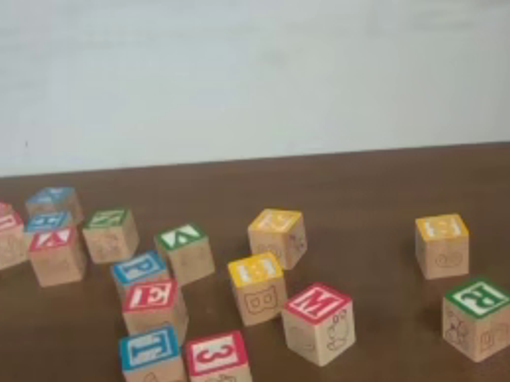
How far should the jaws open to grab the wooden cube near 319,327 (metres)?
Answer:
Maybe 0.046 metres.
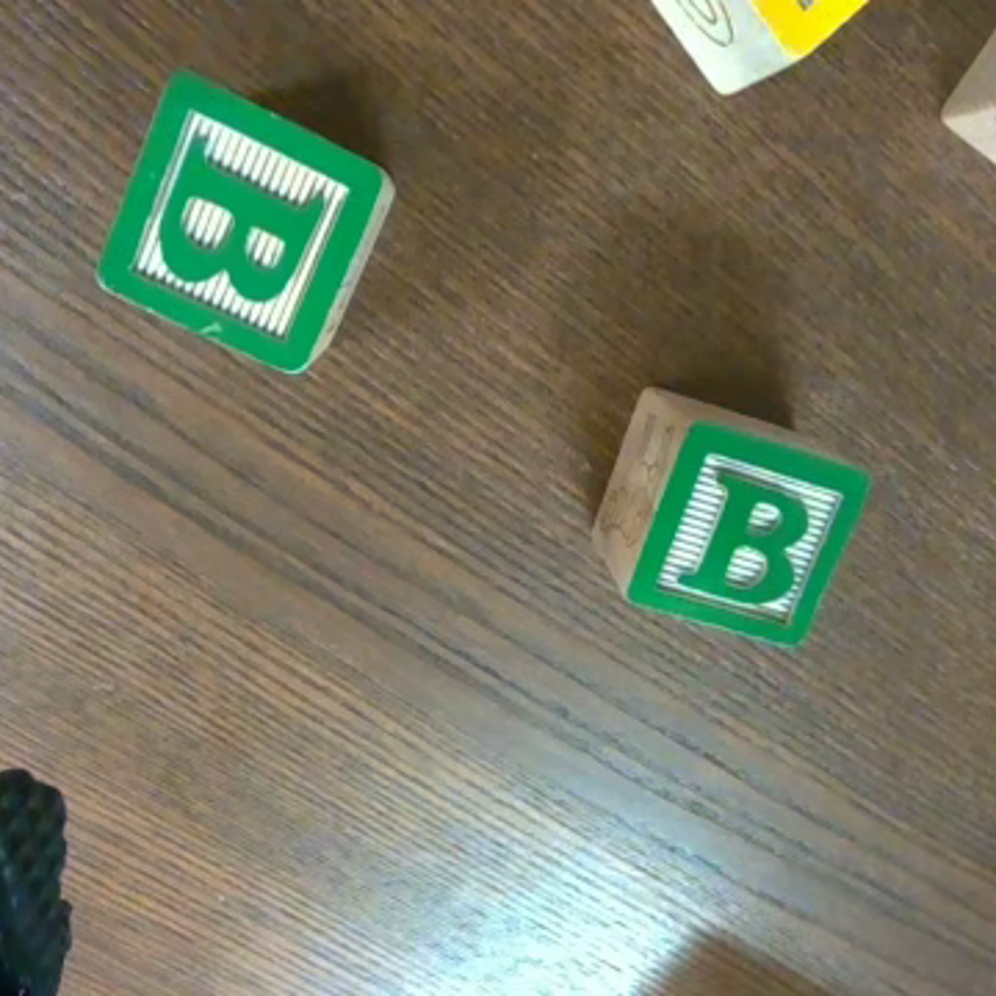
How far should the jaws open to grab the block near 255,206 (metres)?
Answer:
Maybe 0.032 metres.
